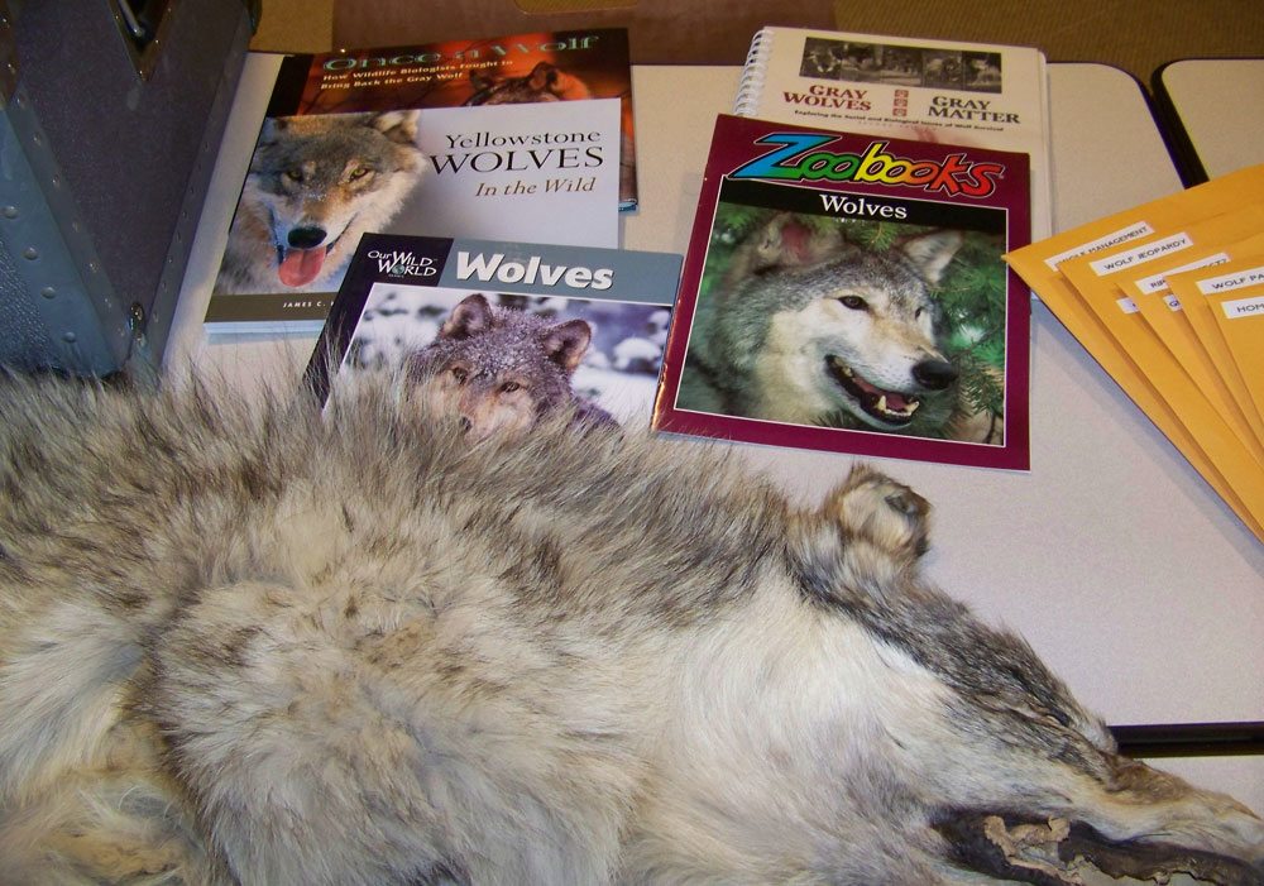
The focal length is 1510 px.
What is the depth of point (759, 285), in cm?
95.9
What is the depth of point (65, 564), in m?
0.752
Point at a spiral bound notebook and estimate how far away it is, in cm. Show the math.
Pixel: (908, 92)
Edge pixels: (746, 60), (1047, 123)
Size in pixels = √((1047 − 746)² + (123 − 60)²) = 308 px
True size ≈ 21.5 cm
Distance = focal length × true size / size in pixels = 1510 × 21.5 / 308 = 105.4 cm
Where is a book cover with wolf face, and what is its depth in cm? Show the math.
Pixel: (855, 298)
Edge pixels: (685, 263), (1027, 334)
Size in pixels = √((1027 − 685)² + (334 − 263)²) = 349 px
True size ≈ 22.0 cm
Distance = focal length × true size / size in pixels = 1510 × 22.0 / 349 = 95.2 cm
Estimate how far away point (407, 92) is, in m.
1.062
